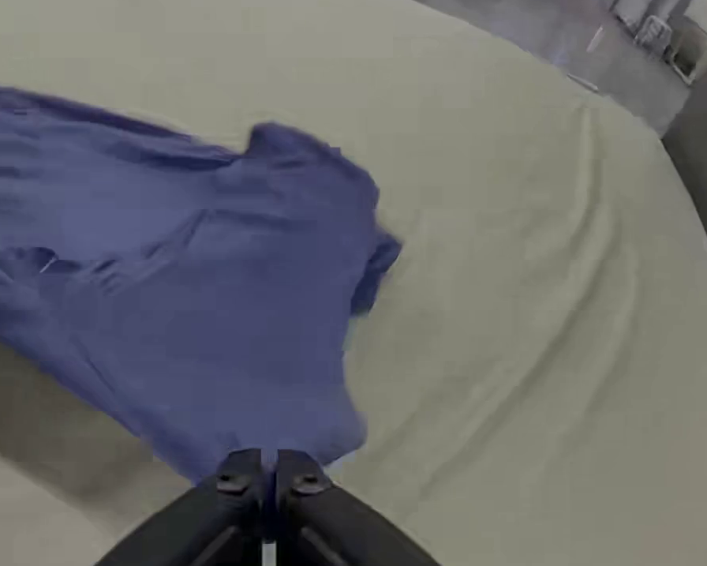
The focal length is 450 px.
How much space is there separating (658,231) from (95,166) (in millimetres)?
782

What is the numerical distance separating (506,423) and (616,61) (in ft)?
14.24

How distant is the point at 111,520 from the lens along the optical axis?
0.23 m

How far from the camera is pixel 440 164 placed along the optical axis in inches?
20.66

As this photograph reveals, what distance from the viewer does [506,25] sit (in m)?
2.74

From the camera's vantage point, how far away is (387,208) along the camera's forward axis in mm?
453

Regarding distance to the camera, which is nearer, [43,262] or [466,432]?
[43,262]

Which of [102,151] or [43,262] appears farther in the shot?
[102,151]

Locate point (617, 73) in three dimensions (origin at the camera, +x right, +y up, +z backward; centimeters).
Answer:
(229.4, 167.5, -313.0)

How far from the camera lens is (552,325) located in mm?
435

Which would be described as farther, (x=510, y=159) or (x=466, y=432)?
(x=510, y=159)

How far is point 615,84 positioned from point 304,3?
10.549 feet

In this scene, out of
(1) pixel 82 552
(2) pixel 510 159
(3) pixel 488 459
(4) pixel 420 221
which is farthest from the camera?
(2) pixel 510 159

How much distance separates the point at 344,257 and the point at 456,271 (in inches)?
5.29

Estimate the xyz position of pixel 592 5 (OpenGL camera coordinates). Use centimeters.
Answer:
(341.4, 358.6, -482.7)

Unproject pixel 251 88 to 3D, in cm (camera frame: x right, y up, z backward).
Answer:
(-11.9, 23.9, -50.4)

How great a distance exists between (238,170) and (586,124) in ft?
2.33

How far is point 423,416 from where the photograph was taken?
33.8cm

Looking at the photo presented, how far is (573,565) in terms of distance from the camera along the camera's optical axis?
0.30 meters

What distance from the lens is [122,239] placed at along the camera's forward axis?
0.975 ft

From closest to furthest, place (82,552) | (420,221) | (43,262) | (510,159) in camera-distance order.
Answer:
(82,552) < (43,262) < (420,221) < (510,159)

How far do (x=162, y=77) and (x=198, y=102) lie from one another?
68 millimetres

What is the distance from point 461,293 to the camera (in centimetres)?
42.0
